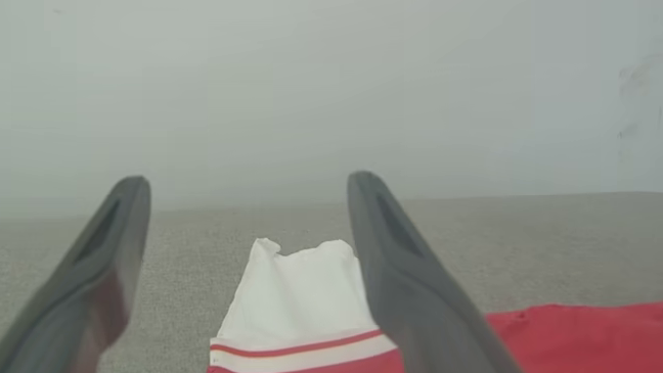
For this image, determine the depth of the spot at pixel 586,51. 29.7 in
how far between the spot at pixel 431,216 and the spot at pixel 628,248 7.3 in
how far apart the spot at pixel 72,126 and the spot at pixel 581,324 21.4 in
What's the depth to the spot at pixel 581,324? 14.6 in
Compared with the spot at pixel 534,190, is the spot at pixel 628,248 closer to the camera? yep
